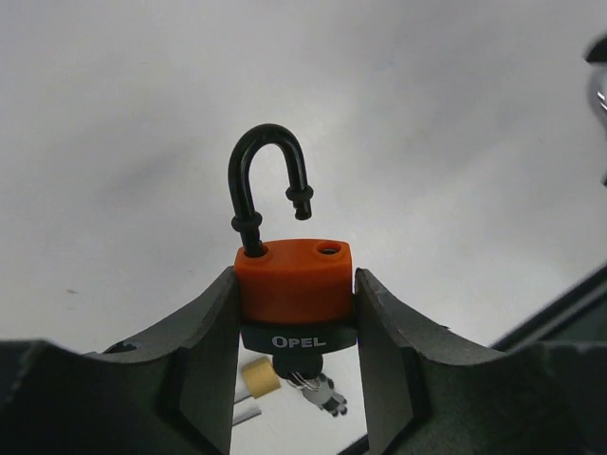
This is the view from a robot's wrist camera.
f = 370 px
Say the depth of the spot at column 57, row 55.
25.4 centimetres.
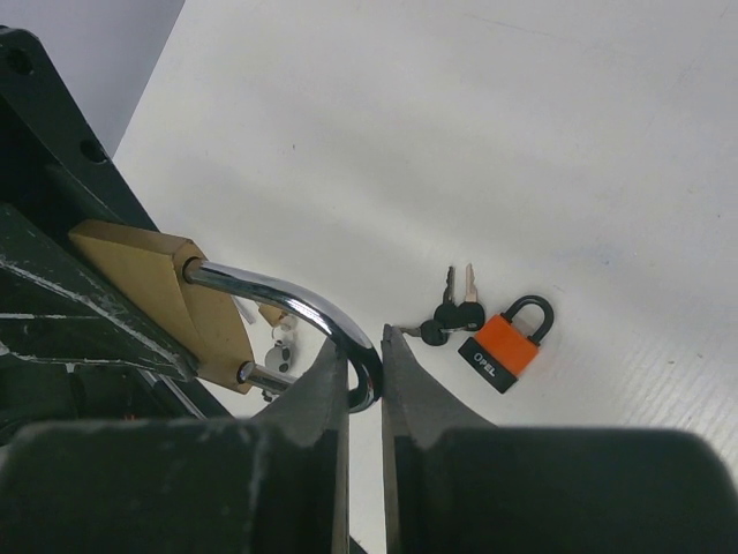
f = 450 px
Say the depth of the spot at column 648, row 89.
32.1 centimetres.
